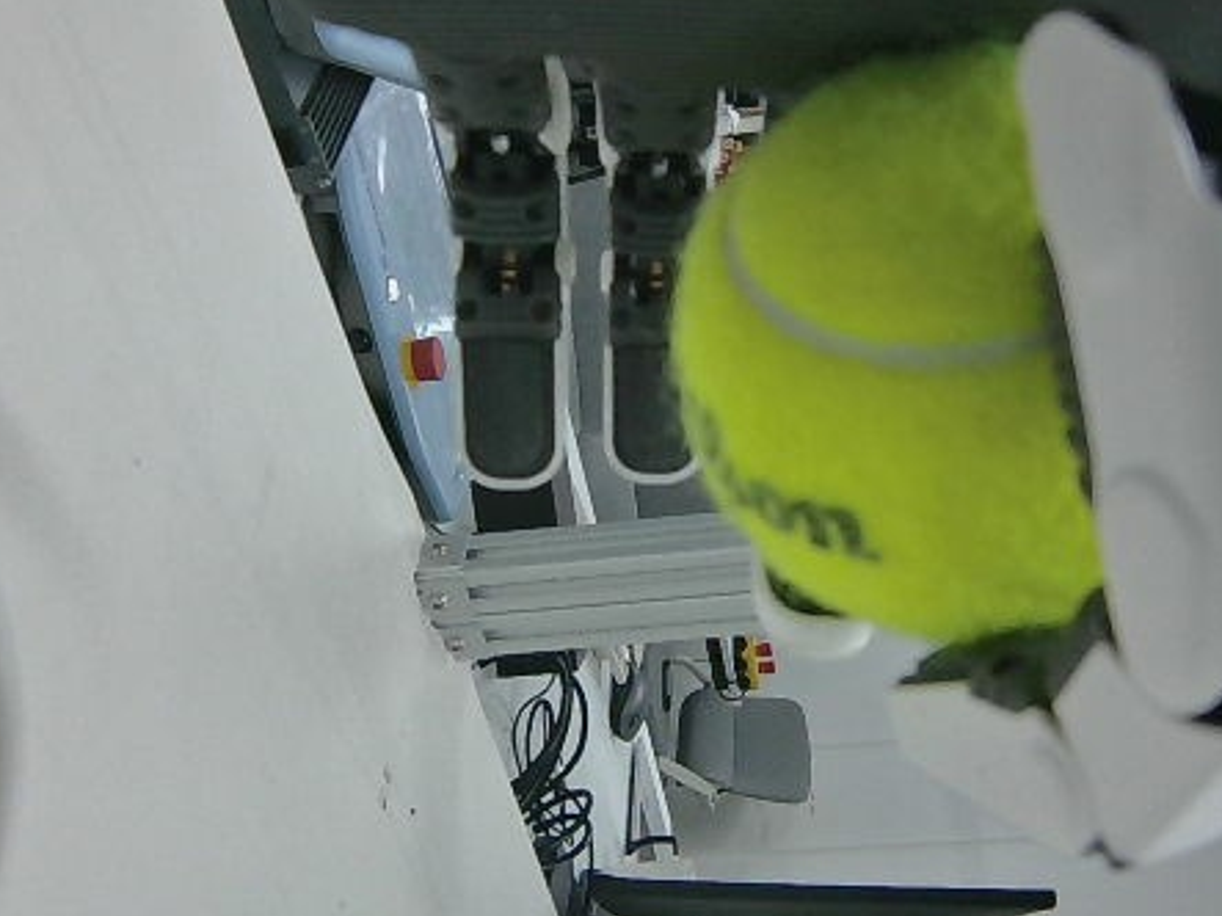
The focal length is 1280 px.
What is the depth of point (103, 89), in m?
0.403
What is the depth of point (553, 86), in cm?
14.6
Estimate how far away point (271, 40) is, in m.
0.588
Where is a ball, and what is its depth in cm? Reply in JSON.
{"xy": [900, 340], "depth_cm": 9.9}
